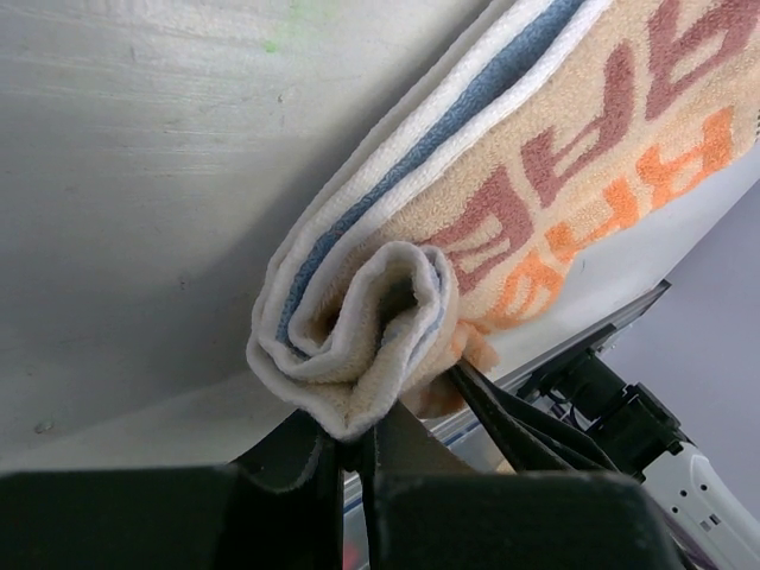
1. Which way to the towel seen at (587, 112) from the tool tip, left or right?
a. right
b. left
a. right
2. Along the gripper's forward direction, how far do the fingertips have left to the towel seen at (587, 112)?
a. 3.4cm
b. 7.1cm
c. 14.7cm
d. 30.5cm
a. 3.4cm
